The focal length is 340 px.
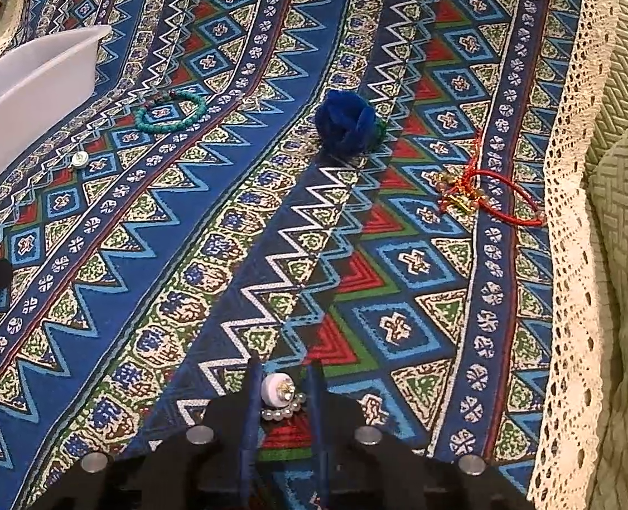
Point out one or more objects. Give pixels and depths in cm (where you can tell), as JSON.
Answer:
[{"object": "white pearl earring", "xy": [279, 394], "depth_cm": 11.0}, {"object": "blue fabric flower", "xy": [346, 127], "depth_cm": 17.7}, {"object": "red cord bracelet", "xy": [491, 194]}]

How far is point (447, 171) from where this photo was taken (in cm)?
20.5

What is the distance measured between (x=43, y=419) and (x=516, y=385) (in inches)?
7.98

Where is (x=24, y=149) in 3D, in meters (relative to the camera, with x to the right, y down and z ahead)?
(-0.250, -0.103, 0.211)

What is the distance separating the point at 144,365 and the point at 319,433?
0.079m

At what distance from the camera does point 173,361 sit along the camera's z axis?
0.120 m

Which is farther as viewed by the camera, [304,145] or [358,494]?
[304,145]

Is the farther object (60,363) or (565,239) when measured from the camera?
(565,239)

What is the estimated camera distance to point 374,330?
0.444 feet

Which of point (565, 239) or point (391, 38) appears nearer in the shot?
point (565, 239)

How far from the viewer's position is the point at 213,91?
25.6 centimetres

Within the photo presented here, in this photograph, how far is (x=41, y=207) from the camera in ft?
0.556

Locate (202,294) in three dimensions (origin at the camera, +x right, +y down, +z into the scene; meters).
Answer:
(-0.048, 0.016, 0.140)

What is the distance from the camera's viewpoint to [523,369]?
0.127 m

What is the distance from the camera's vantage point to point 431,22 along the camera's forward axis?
0.210 m

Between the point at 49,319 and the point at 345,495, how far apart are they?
0.149m

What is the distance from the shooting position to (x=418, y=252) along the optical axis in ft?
0.531

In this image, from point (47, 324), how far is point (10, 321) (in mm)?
29
